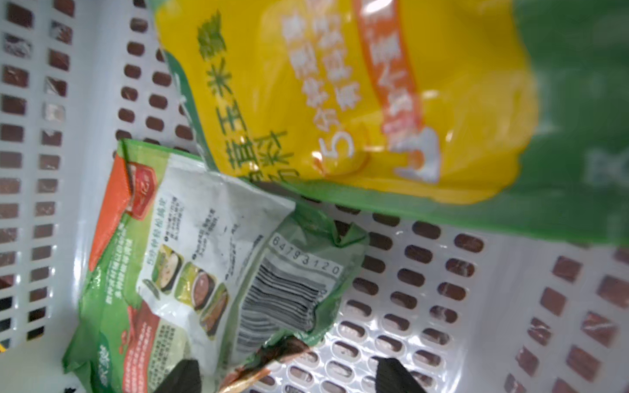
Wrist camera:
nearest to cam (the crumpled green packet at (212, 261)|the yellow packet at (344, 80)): yellow packet
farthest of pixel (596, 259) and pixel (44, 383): pixel (44, 383)
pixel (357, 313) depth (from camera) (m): 0.127
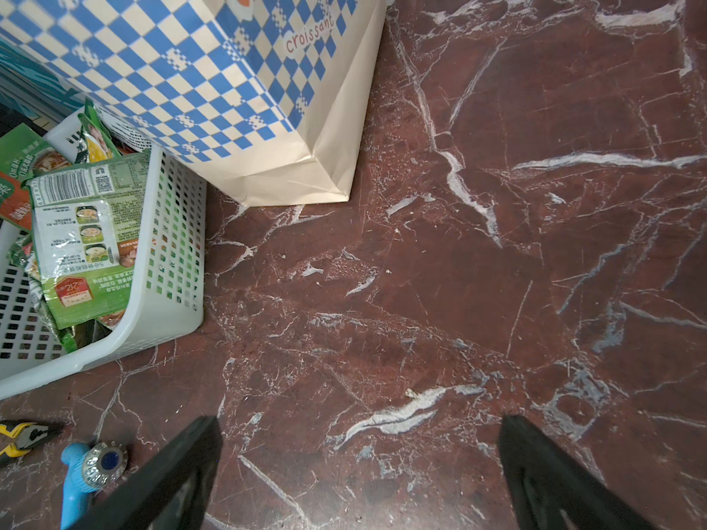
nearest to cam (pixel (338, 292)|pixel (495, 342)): pixel (495, 342)
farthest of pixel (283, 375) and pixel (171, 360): pixel (171, 360)
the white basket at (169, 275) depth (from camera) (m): 0.300
